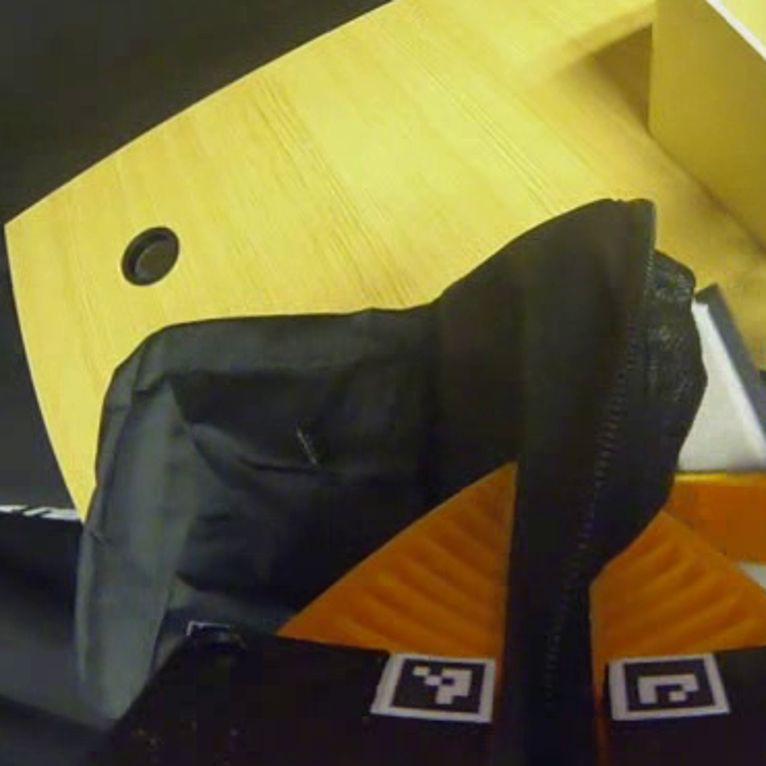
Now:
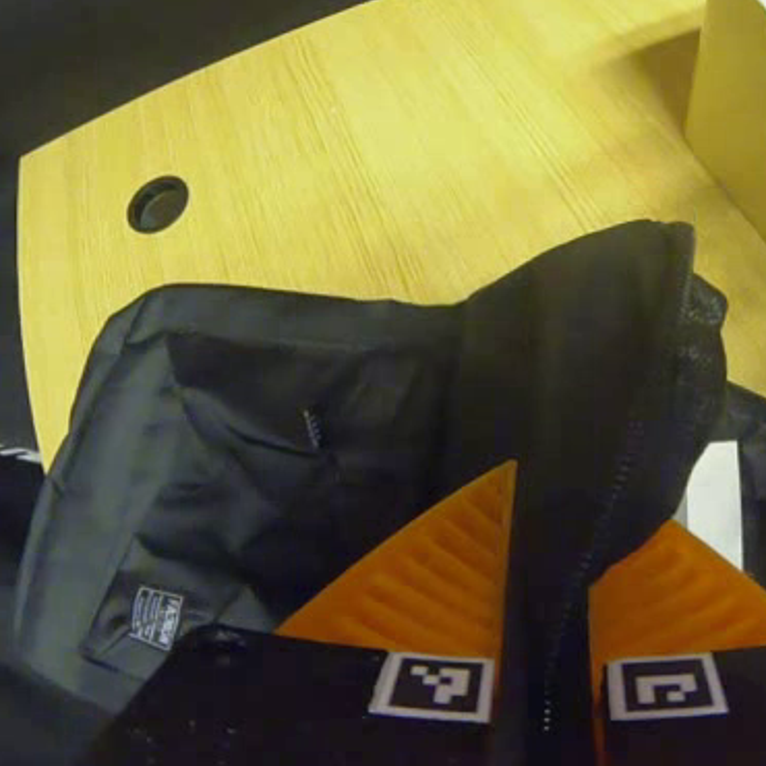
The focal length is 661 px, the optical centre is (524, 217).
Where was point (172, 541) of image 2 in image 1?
[209, 573]
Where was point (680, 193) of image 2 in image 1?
[652, 186]
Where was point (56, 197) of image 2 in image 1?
[48, 259]
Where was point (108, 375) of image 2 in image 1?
[124, 424]
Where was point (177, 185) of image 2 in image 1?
[166, 234]
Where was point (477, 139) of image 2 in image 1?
[450, 156]
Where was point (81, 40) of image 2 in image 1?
[52, 99]
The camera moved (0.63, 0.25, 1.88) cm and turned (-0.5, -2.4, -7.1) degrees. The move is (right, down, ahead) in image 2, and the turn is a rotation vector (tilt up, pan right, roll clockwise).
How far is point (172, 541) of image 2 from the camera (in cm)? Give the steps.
Match in image 1: (209, 573)
Lens distortion: too large to triangulate
Depth ~ 27.3 cm
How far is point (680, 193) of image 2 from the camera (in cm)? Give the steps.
Match in image 1: (652, 186)
Lens distortion: small
Without the rotation = (652, 186) rotated by (0.5, 2.4, 7.1) degrees = (684, 198)
Parallax in y = 198 - 193 = 5 px, too small to triangulate
Depth ~ 45.6 cm
